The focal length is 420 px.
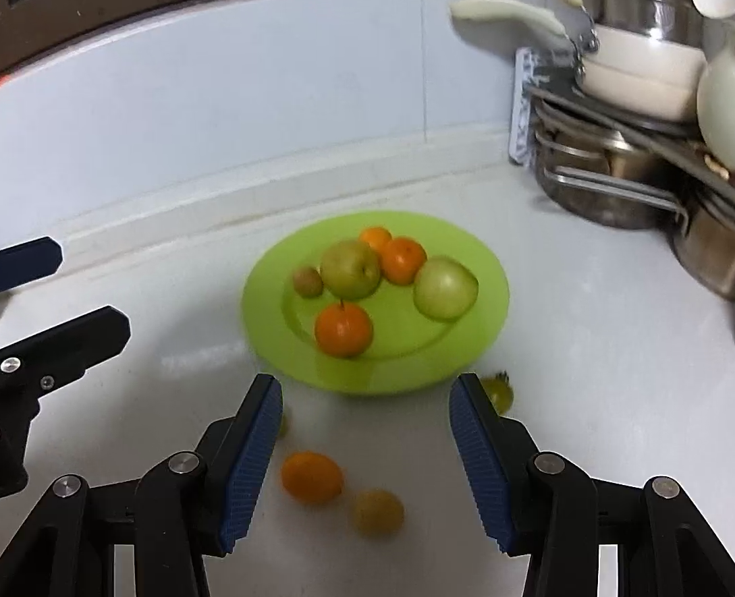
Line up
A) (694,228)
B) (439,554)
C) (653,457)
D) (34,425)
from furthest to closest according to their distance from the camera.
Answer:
(694,228)
(34,425)
(653,457)
(439,554)

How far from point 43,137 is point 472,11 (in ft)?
1.628

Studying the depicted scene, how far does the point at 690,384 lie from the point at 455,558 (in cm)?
22.9

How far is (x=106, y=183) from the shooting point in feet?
1.288

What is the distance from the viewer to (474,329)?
303 mm

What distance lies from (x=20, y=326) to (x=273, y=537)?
1.267 feet

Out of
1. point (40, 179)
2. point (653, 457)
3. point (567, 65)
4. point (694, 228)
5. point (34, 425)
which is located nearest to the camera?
point (653, 457)

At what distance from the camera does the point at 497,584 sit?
0.181 m

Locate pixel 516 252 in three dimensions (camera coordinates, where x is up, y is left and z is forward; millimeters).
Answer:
(44, -149, 394)

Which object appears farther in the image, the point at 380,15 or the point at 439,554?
the point at 380,15

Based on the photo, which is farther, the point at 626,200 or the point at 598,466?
the point at 626,200

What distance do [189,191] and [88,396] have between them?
258 mm

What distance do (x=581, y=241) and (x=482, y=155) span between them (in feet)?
0.637

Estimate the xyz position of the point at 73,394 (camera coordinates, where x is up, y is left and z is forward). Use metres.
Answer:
(-0.088, 0.255, 0.290)

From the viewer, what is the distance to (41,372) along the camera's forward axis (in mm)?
97

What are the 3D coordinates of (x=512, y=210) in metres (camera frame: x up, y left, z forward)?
(0.100, -0.168, 0.452)

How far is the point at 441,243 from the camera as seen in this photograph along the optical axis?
1.272 feet

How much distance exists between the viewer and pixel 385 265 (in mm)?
347

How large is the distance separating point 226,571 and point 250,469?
16.9cm

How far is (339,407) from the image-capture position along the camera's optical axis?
0.280 metres

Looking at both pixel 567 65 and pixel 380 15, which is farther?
pixel 567 65

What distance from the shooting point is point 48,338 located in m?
0.102

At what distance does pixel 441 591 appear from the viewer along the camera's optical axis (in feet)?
0.598
